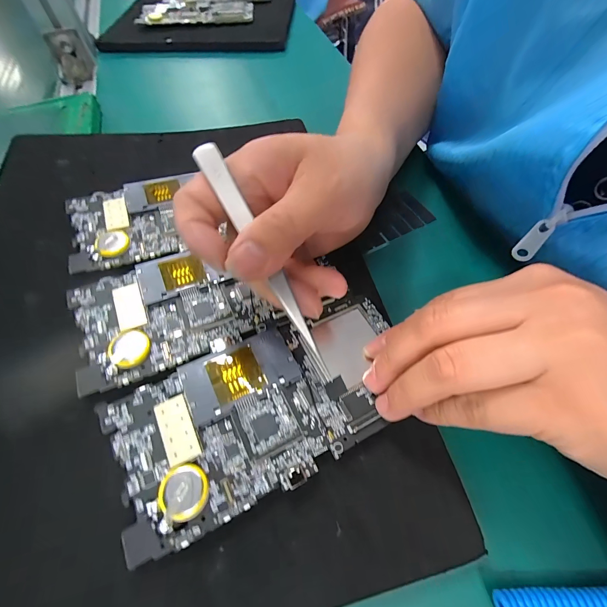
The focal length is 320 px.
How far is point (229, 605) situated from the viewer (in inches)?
4.97

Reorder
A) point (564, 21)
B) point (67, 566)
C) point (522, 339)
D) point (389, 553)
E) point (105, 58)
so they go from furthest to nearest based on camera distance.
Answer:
point (67, 566) → point (105, 58) → point (564, 21) → point (389, 553) → point (522, 339)

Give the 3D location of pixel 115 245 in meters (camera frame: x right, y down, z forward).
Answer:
(-0.120, -0.037, 0.203)

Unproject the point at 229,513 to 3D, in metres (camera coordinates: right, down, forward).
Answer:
(-0.031, 0.089, 0.134)

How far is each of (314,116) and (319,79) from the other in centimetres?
5.2

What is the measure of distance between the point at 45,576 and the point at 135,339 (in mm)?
672

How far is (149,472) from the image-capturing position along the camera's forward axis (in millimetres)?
141

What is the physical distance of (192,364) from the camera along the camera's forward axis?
16.6cm

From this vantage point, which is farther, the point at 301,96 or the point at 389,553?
the point at 301,96

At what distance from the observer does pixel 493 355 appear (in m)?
0.114

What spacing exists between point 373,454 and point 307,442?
0.034 metres

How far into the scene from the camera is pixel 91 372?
0.524 ft

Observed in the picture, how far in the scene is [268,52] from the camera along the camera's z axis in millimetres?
403

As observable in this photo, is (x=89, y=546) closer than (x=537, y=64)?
No

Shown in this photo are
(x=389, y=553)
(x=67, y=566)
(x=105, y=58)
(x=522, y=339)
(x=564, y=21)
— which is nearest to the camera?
(x=522, y=339)

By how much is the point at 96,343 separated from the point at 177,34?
17.24 inches

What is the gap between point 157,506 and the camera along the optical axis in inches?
5.30

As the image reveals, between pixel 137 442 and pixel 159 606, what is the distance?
62 mm

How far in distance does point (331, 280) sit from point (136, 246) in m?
0.133

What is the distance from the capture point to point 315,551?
0.451 ft

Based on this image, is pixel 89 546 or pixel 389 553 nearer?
pixel 389 553

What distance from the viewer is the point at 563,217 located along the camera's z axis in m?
0.162

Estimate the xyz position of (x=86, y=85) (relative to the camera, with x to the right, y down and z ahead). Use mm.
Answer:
(-255, -256, 373)
